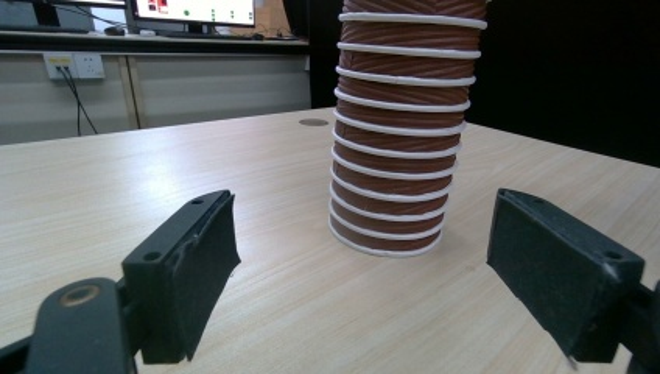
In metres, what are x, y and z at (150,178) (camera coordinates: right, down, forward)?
(-0.173, -0.009, 0.324)

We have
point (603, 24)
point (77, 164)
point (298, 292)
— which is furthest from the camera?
point (603, 24)

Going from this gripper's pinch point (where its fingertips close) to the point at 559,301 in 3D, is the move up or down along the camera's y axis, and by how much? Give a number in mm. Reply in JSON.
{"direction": "down", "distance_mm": 18}

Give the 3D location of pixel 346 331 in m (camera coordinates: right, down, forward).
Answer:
(0.008, 0.072, 0.168)

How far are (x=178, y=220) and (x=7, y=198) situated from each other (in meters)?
0.299

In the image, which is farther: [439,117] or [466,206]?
[466,206]

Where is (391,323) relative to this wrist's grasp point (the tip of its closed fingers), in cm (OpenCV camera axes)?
(2.2, 6.3, 6.0)

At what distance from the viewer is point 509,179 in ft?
1.214

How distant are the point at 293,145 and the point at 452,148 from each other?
264mm

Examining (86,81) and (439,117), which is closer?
(439,117)

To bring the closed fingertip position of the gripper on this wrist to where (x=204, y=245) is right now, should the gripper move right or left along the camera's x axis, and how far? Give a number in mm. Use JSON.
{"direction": "left", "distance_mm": 39}

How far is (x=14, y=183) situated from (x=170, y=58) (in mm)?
1296

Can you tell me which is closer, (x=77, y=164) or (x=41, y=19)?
(x=77, y=164)

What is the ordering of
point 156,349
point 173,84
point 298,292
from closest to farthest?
point 156,349, point 298,292, point 173,84

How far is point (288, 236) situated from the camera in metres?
0.244

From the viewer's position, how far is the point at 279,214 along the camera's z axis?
27.3cm

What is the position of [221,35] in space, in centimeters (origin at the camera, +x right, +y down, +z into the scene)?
(-53.4, -75.0, 165.7)

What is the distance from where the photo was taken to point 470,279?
0.208 m

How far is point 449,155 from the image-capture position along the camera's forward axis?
20.7 cm

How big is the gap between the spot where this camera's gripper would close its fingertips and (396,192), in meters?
0.099

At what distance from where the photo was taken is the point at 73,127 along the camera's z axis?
1.297 meters

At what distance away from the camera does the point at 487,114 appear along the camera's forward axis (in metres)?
0.904

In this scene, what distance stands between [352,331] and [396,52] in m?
0.144

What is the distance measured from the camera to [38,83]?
46.98 inches

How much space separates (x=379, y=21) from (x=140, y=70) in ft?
4.865

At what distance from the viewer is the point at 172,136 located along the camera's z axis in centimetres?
45.2

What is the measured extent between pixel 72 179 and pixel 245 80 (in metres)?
1.419
